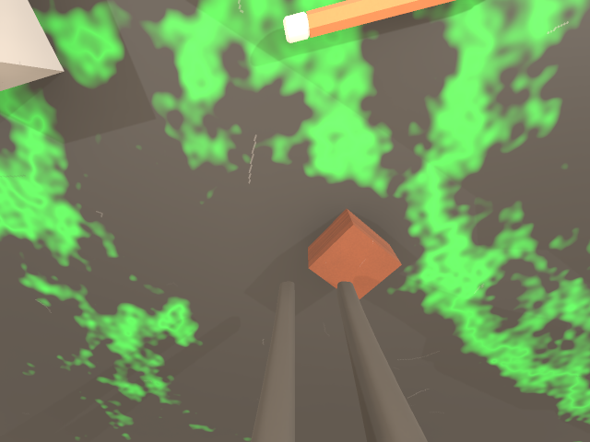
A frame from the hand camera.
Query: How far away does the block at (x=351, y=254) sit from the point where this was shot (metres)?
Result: Looks like 0.116 m.
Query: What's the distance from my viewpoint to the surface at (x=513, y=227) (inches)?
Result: Depth: 5.1 in.
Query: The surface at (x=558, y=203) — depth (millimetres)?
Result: Depth: 123 mm.
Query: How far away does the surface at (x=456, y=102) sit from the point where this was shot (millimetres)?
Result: Somewhere near 108 mm.
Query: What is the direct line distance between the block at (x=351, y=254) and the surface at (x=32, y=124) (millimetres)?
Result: That's roughly 155 mm.
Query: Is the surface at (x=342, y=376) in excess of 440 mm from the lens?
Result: No.
